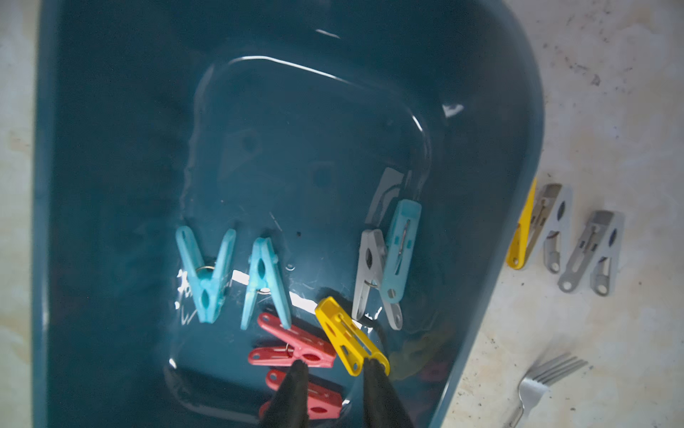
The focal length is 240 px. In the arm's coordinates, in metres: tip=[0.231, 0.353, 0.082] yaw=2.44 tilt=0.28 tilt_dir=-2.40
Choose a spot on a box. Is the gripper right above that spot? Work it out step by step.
Box: pixel (111, 148)
Where the gripper would land: (335, 286)
Error right in the picture ≈ -0.086 m
Error up in the picture ≈ 0.075 m
Picture right, in the arm's axes = (cos(yaw), sin(yaw)) = (cos(2.44), sin(2.44)) = (-0.764, 0.645)
Picture up, in the arm's axes = (-sin(yaw), cos(yaw)) = (-0.645, -0.764)
Move = error right × picture right + error up × picture up = -0.086 × (-0.764, 0.645) + 0.075 × (-0.645, -0.764) = (0.017, -0.113) m
Target = tip + move = (0.231, 0.353) + (0.017, -0.113) = (0.248, 0.240) m
Length of the move = √(0.017² + (-0.113)²) = 0.114 m
Lined up (within 0.02 m)? 0.114 ≥ 0.02, so no
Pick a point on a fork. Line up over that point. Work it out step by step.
Fork: pixel (543, 373)
Where the gripper would land: (335, 286)
Error right in the picture ≈ 0.160 m
Error up in the picture ≈ -0.072 m
Picture right, in the arm's axes = (cos(yaw), sin(yaw)) = (cos(2.44), sin(2.44)) = (-0.764, 0.645)
Picture up, in the arm's axes = (-sin(yaw), cos(yaw)) = (-0.645, -0.764)
Move = error right × picture right + error up × picture up = 0.160 × (-0.764, 0.645) + (-0.072) × (-0.645, -0.764) = (-0.076, 0.158) m
Target = tip + move = (0.231, 0.353) + (-0.076, 0.158) = (0.155, 0.511) m
Length of the move = √((-0.076)² + 0.158²) = 0.175 m
Lined up to begin with (within 0.02 m)? 0.175 ≥ 0.02, so no
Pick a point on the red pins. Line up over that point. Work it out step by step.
Red pins: pixel (295, 347)
Where the gripper would land: (335, 286)
Error right in the picture ≈ -0.026 m
Error up in the picture ≈ -0.036 m
Picture right, in the arm's axes = (cos(yaw), sin(yaw)) = (cos(2.44), sin(2.44)) = (-0.764, 0.645)
Picture up, in the arm's axes = (-sin(yaw), cos(yaw)) = (-0.645, -0.764)
Move = error right × picture right + error up × picture up = -0.026 × (-0.764, 0.645) + (-0.036) × (-0.645, -0.764) = (0.043, 0.011) m
Target = tip + move = (0.231, 0.353) + (0.043, 0.011) = (0.274, 0.364) m
Length of the move = √(0.043² + 0.011²) = 0.044 m
Lined up to begin with (within 0.02 m)? 0.044 ≥ 0.02, so no
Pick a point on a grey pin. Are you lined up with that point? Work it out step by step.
Grey pin: pixel (370, 266)
Where the gripper would land: (335, 286)
Error right in the picture ≈ 0.021 m
Error up in the picture ≈ 0.015 m
Picture right, in the arm's axes = (cos(yaw), sin(yaw)) = (cos(2.44), sin(2.44)) = (-0.764, 0.645)
Picture up, in the arm's axes = (-sin(yaw), cos(yaw)) = (-0.645, -0.764)
Move = error right × picture right + error up × picture up = 0.021 × (-0.764, 0.645) + 0.015 × (-0.645, -0.764) = (-0.026, 0.002) m
Target = tip + move = (0.231, 0.353) + (-0.026, 0.002) = (0.205, 0.355) m
Length of the move = √((-0.026)² + 0.002²) = 0.026 m
Lined up (within 0.02 m)? 0.026 ≥ 0.02, so no
